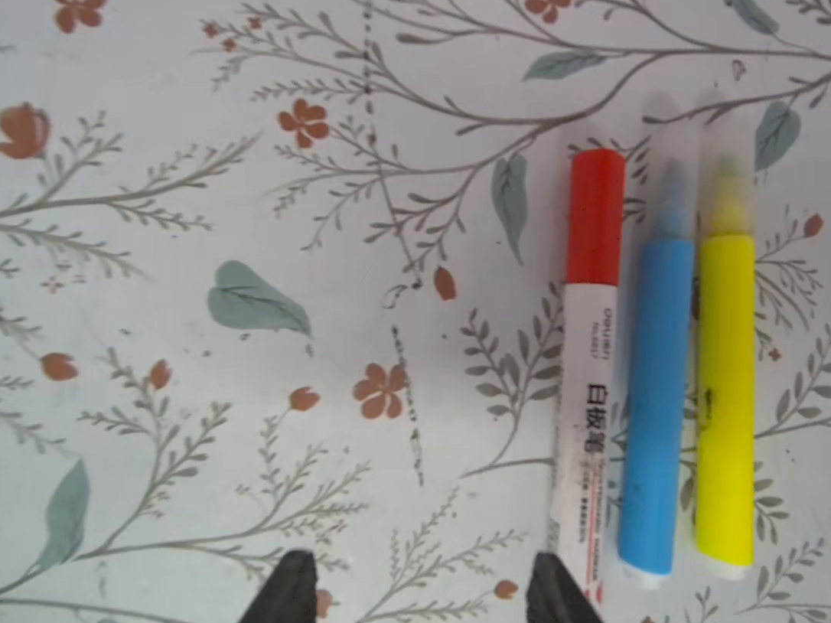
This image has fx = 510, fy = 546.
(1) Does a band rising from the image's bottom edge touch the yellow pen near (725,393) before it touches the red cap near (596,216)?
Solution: Yes
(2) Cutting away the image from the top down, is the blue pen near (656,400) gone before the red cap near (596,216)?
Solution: No
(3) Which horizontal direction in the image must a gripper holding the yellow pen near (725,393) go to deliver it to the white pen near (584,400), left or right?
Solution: Left
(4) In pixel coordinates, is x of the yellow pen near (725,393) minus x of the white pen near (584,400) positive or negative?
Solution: Positive
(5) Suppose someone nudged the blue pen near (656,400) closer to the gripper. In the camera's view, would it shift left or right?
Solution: Left
